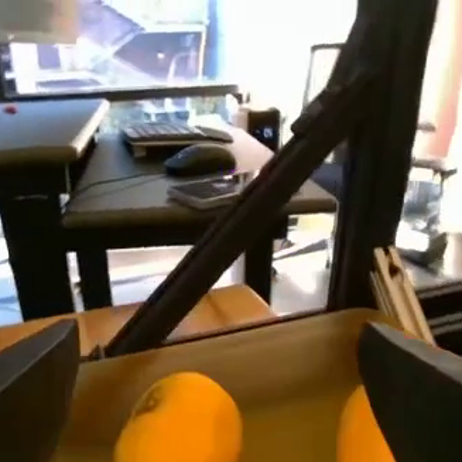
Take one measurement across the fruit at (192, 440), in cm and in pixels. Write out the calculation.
Actual size ≈ 6.7 cm
Opposite edges: (117, 440), (240, 440)
Size in the image = 240 - 117 = 123 px
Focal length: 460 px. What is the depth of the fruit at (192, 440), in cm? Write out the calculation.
Depth = focal length · actual size / size in the image = 460 · 6.7 / 123 = 25.1 cm
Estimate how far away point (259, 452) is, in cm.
28.6
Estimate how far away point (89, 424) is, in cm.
28.6
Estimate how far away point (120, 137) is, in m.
0.95
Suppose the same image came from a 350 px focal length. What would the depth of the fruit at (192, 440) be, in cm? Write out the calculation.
Depth = focal length · actual size / size in the image = 350 · 6.7 / 123 = 19.1 cm
